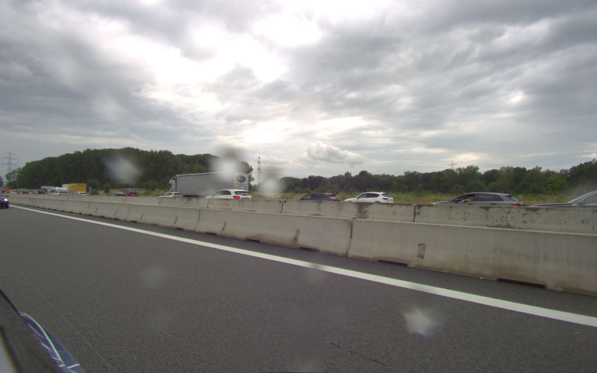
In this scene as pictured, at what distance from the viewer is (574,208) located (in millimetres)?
7639

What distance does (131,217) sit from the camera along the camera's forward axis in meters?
14.3

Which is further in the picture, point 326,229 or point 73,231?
point 73,231

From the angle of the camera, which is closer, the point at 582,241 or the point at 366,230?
the point at 366,230

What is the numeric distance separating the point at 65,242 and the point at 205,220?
400 centimetres

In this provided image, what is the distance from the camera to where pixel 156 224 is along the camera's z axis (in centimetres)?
1245

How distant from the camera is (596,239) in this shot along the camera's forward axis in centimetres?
725

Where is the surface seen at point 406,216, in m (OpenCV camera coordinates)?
(3.75, 1.01, 10.36)

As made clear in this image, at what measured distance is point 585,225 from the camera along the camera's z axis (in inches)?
294

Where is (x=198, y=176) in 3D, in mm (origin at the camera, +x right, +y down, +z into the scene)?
(-13299, -1273, 43112)

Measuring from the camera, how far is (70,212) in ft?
67.6

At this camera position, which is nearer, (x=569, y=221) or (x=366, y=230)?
(x=366, y=230)

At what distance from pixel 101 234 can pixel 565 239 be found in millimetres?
13394

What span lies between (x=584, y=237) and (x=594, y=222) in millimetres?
411

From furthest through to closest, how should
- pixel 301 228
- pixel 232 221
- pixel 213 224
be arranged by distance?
pixel 213 224 > pixel 232 221 > pixel 301 228

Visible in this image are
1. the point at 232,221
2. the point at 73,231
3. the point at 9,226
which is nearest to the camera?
the point at 232,221

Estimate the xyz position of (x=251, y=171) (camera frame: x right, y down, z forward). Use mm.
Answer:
(-5413, -1714, 39147)

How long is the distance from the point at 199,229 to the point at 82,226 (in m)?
6.37

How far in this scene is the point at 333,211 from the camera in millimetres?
12282

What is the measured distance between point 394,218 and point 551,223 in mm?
4146

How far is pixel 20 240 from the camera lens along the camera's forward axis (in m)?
9.36

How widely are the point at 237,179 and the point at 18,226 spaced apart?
977 inches

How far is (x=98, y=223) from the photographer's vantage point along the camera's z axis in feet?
47.4
